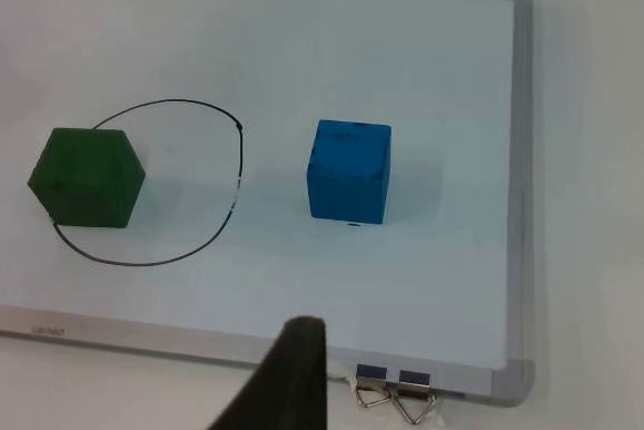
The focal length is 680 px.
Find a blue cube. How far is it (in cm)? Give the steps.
Position in the image: (349, 163)
Opposite edges: (344, 220), (352, 122)
Span in pixels = √((352 − 344)² + (220 − 122)²) = 98 px
Real span ≈ 6.8 cm
Distance = focal length × real span ÷ span in pixels = 680 × 6.8 ÷ 98 = 47.2 cm
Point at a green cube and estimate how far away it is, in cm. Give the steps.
Position in the image: (87, 176)
Opposite edges: (31, 175), (143, 179)
Span in pixels = √((143 − 31)² + (179 − 175)²) = 112 px
Real span ≈ 7.3 cm
Distance = focal length × real span ÷ span in pixels = 680 × 7.3 ÷ 112 = 44.3 cm
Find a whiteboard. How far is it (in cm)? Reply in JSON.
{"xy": [416, 59], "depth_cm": 57.9}
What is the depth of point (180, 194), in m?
0.496
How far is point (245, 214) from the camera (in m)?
0.481
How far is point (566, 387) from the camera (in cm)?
39.6
